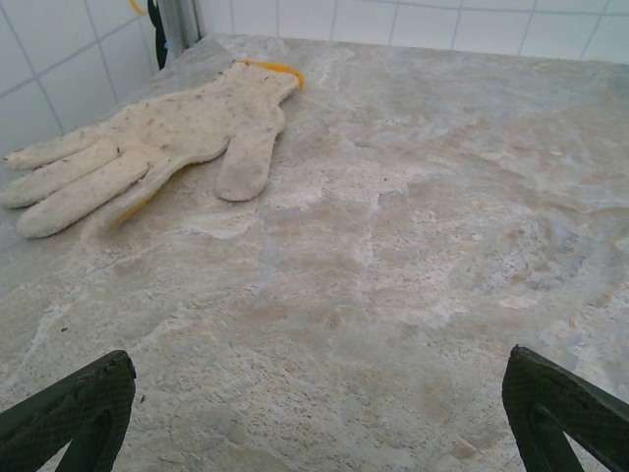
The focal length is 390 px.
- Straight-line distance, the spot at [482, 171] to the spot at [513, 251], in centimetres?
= 7.5
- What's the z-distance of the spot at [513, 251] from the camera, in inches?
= 8.0
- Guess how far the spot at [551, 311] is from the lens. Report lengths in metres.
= 0.177
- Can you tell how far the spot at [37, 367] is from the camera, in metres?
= 0.155
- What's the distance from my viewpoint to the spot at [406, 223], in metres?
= 0.220
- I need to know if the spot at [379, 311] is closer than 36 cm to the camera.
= yes
